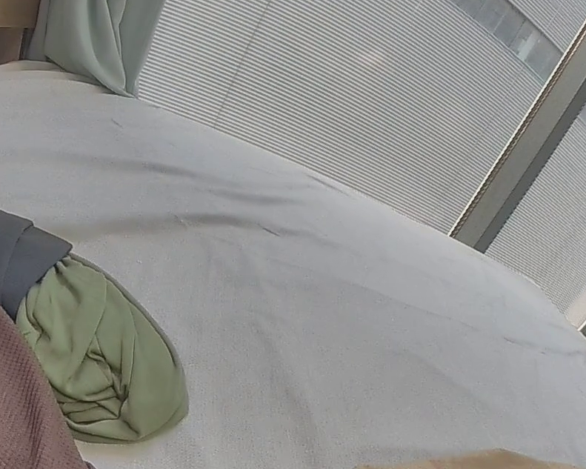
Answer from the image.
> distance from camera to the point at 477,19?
117.4 cm
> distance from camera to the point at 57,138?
54.0 cm
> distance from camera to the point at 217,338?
32.0 cm
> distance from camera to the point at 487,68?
124.5 cm
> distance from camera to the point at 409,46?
119.7 cm
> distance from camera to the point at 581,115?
122.4 cm
